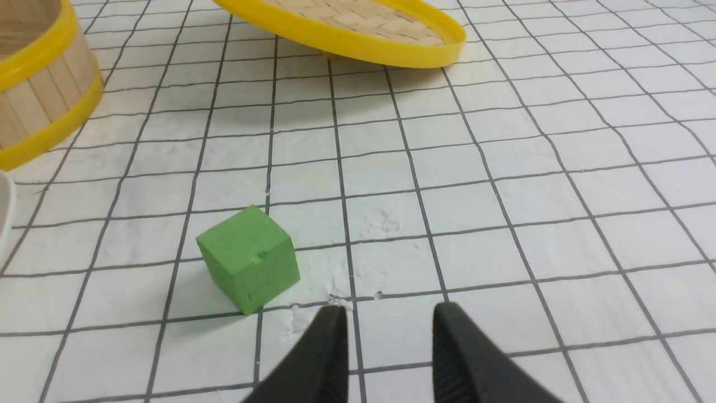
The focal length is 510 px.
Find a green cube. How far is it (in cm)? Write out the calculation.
Position in the image: (247, 257)
Edges: (224, 220), (278, 296)
Span in the image = √((278 - 224)² + (296 - 220)²) = 93 px
Physical span ≈ 4.7 cm
Depth = focal length · physical span / span in the image = 510 · 4.7 / 93 = 25.8 cm
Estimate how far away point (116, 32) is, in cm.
51.2
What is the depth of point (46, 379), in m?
0.233
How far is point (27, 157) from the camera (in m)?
0.356
